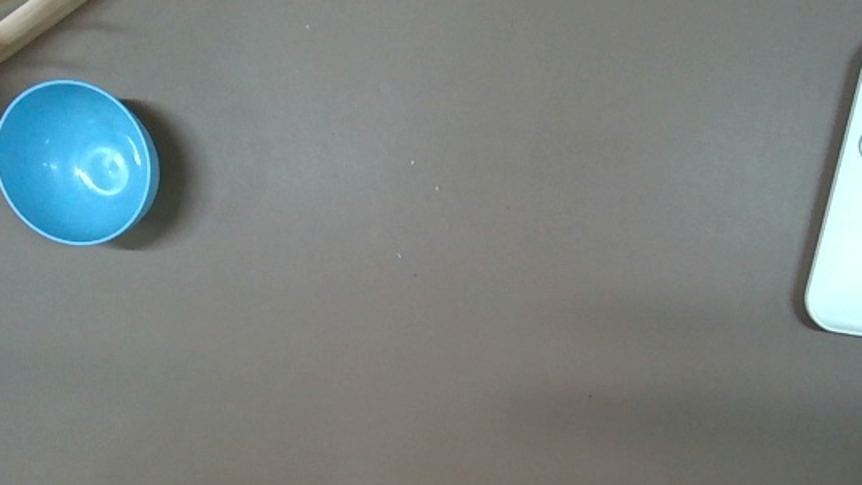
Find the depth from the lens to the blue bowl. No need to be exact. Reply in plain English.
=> Looking through the camera, the blue bowl is about 556 millimetres away.
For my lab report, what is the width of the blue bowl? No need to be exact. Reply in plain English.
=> Side to side, the width of the blue bowl is about 132 millimetres.
